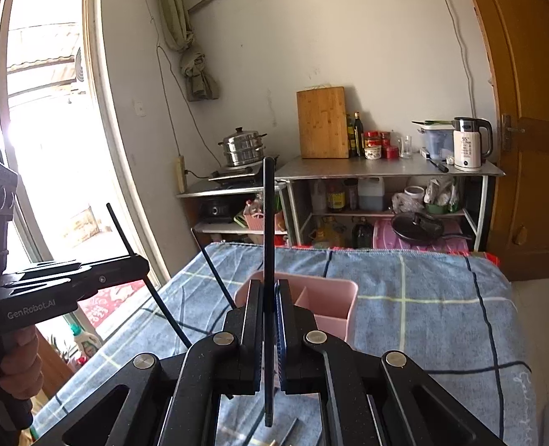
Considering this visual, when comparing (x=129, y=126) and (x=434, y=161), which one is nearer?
(x=434, y=161)

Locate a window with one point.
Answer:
[39,111]

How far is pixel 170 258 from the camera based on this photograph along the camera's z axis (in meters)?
1.517

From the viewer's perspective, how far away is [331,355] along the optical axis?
0.069 metres

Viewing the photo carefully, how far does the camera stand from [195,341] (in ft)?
1.354

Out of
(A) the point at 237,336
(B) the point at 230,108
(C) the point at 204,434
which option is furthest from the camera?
(B) the point at 230,108

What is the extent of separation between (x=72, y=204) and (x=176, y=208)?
2719 mm

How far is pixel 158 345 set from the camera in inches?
15.99

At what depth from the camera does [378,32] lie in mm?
1090

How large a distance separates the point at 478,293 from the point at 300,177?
38.34 inches

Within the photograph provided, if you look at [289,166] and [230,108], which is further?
[230,108]

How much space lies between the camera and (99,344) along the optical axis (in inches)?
39.28

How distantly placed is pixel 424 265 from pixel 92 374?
706mm

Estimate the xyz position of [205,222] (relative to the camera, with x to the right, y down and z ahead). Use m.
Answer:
(-0.460, -0.004, 1.659)

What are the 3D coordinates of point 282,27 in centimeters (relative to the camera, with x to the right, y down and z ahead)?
(6.2, -124.3, 127.5)

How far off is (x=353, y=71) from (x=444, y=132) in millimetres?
635

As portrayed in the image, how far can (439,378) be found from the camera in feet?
0.809

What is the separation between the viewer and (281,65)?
4.613 feet
